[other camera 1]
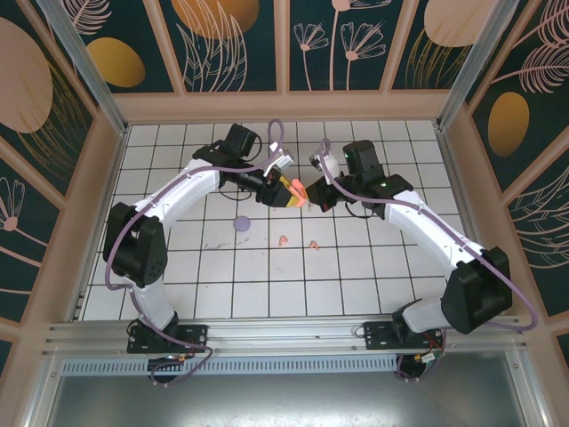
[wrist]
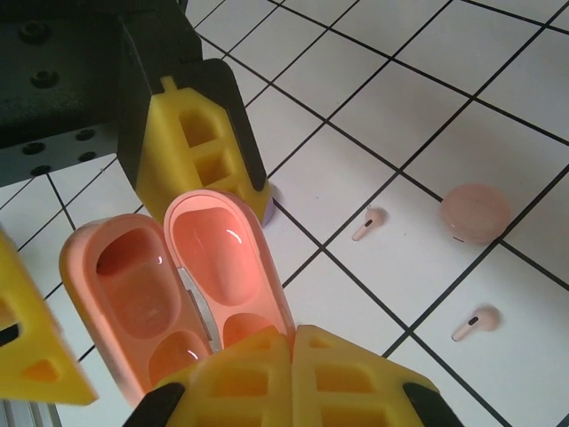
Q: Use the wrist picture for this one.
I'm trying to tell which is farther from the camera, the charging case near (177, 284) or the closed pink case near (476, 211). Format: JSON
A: {"value": "closed pink case"}
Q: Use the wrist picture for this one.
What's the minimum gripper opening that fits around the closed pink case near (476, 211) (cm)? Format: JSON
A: {"value_cm": 4.7}
